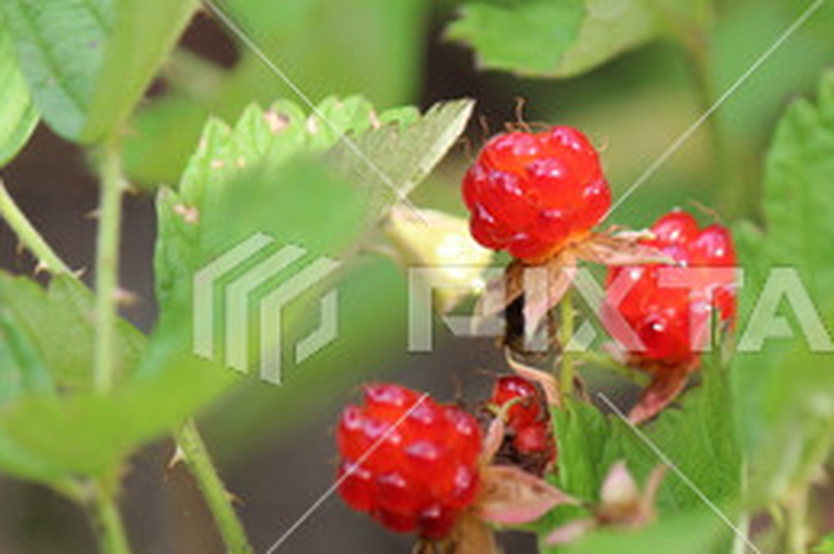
Q: I'm trying to figure out how much farther back the surface at (88, 14) is than the surface at (198, 368). Any idea? Reply in plain English.
A: 4.0 cm, approximately.
Q: depth of the cluster of red berry
Reply in plain English.
A: It's about 22.2 cm away.
Q: I want to know how far the ripe raspberry located at (671, 294) is from the cluster of red berry located at (536, 233). Reply in plain English.
A: Roughly 1.3 cm in a straight line.
Q: From this vantage point, how far off is the ripe raspberry located at (671, 294)? Reply in plain English.
A: 22.2 cm.
Q: Calculate the distance from the surface at (198, 368) to the surface at (545, 275). Reply in plain English.
A: approx 4.5 cm
Q: How much is the distance from the surface at (600, 436) to the surface at (88, 14)? Reply in plain English.
A: Roughly 6.0 cm.
